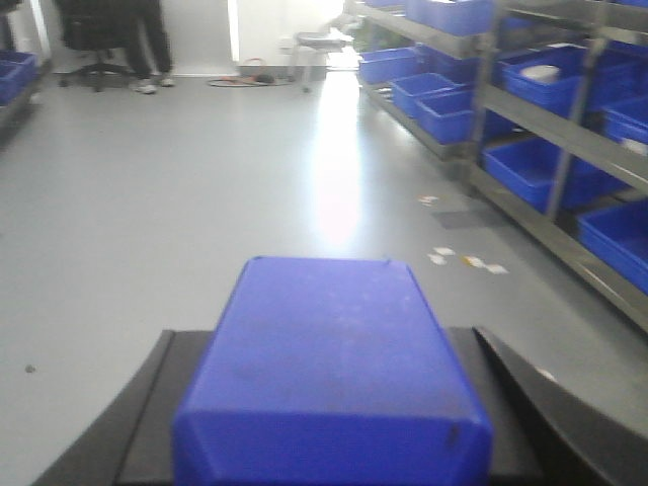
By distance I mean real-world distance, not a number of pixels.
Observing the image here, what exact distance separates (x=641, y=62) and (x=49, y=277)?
7.681ft

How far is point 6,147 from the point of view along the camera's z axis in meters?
2.851

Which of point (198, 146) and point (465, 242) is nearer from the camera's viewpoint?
point (465, 242)

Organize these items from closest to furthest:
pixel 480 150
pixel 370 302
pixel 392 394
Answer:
pixel 392 394 → pixel 370 302 → pixel 480 150

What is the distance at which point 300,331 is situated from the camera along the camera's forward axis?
8.7 centimetres

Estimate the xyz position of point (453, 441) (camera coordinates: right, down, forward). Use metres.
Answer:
(0.017, 0.029, 0.066)

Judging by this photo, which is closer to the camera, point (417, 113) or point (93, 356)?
point (93, 356)

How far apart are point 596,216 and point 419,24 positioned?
1.569 m

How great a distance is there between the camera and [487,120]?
237.8 cm

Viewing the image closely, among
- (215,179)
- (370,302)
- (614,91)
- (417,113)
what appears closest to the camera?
(370,302)

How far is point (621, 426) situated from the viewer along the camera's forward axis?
0.079m

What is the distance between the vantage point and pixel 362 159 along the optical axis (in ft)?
9.612

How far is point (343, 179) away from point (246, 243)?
0.798 m

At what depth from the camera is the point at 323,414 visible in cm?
7.0

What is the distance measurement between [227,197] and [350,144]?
1.033m

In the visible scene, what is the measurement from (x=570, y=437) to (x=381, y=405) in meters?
0.027

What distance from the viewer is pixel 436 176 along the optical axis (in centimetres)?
273.8

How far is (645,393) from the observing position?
1.427 metres

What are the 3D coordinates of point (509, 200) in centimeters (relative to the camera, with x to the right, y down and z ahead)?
(80.8, -10.0, 218.1)

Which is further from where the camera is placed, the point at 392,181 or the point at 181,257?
the point at 392,181

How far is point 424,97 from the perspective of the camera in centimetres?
279.8

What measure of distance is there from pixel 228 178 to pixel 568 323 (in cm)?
171.6

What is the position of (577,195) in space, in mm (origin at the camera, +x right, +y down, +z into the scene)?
(987, -109, 1957)
